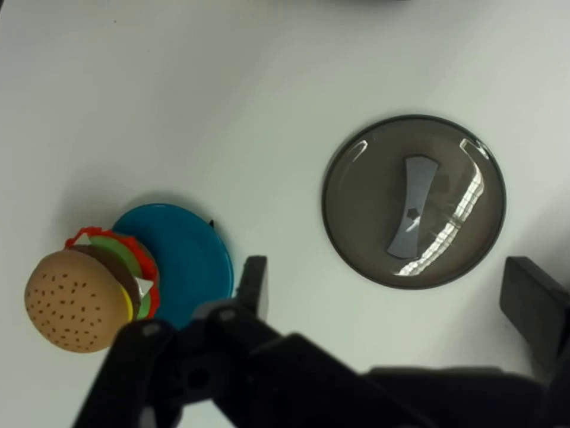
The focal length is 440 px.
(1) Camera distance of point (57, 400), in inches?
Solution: 15.1 in.
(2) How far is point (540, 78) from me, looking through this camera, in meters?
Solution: 0.249 m.
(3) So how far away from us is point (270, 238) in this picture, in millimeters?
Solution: 306 mm.
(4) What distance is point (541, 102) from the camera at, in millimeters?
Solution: 252 mm.
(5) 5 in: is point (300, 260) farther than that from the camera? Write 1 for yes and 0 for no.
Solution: 1
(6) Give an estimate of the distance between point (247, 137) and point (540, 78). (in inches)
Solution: 7.1 in.
